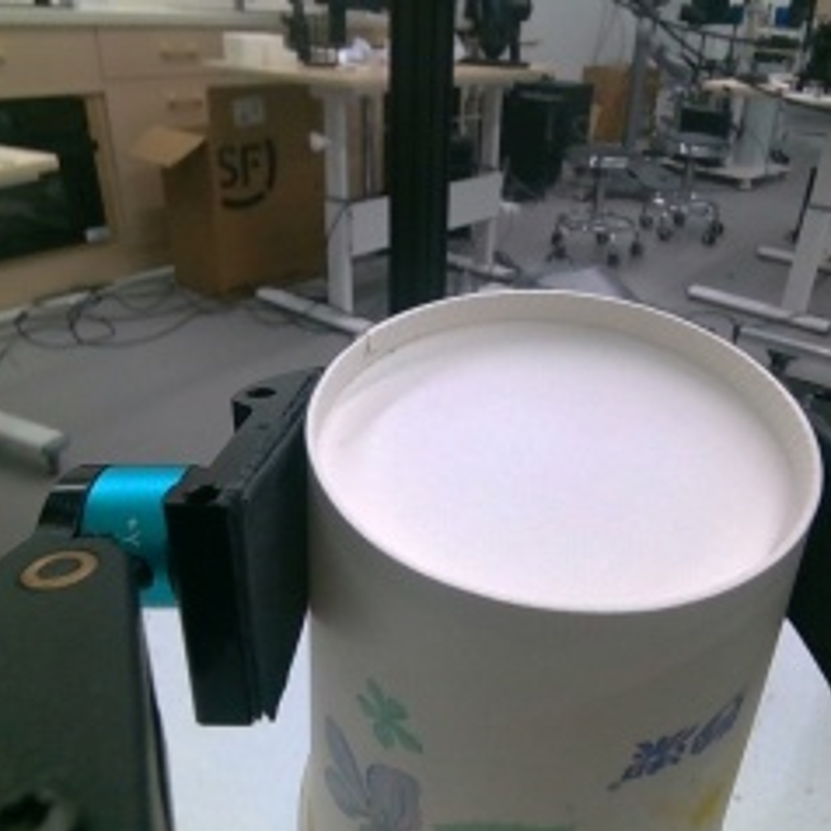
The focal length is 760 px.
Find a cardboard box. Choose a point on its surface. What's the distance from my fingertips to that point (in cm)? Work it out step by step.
Where the fingertips would meet: pixel (532, 468), depth: about 11.4 cm
Cardboard box: pixel (242, 165), depth: about 235.2 cm
Ahead = object depth - fingertip depth = 235.2 - 11.4 = 223.8 cm
Right of the fingertips: about -71.2 cm
Down from the fingertips: about -79.3 cm
Distance = sqrt(ahead^2 + right^2 + down^2) = sqrt(223.8^2 + (-71.2)^2 + (-79.3)^2) = 247.9 cm
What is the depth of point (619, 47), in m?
4.25
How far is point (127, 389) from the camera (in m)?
1.95
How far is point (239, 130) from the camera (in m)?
2.30
